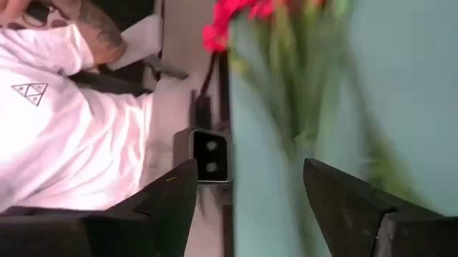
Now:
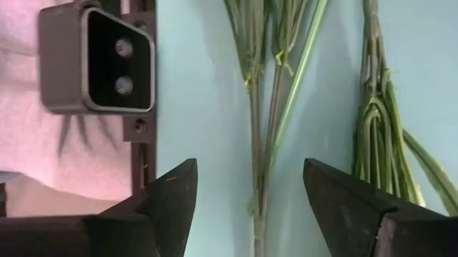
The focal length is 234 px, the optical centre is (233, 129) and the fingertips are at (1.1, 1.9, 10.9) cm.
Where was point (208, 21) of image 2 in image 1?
[263, 123]
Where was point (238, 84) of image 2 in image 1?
[282, 158]
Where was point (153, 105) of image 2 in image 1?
[231, 179]
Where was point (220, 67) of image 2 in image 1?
[272, 151]
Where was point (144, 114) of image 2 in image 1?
[227, 186]
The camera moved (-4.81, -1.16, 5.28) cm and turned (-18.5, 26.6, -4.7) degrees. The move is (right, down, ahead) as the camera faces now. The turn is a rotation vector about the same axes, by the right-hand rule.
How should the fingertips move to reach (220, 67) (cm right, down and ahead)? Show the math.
Same point in image 1: (272, 151)
Lens distortion: small
Without the rotation = (272, 151) rotated by (18.5, -26.6, 4.7) degrees = (161, 71)
Shift in x = 161 − 220 = -59 px
Pixels from centre = 161 − 233 = -72 px
Depth = (focal length × move right − pixels from centre × move ahead) ÷ shift = (234 × (-4.81) − (-72) × 5.28) ÷ (-59) = (-1125.54 − (-380.16)) ÷ (-59) = -745.38 ÷ (-59) = 12.6 cm
Right of the camera = (x − centre x) × depth ÷ focal length = (220 − 233) × 12.6 ÷ 234 = -0.7 cm
Down from the camera = (y − centre y) × depth ÷ focal length = (67 − 129) × 12.6 ÷ 234 = -3.3 cm
From the fingertips = (right, down, depth) − fingertips = (-0.7, -3.3, 12.6) − (1.1, 1.9, 10.9) = (-1.8, -5.2, 1.7) cm
Would the fingertips close on that exact spot? no
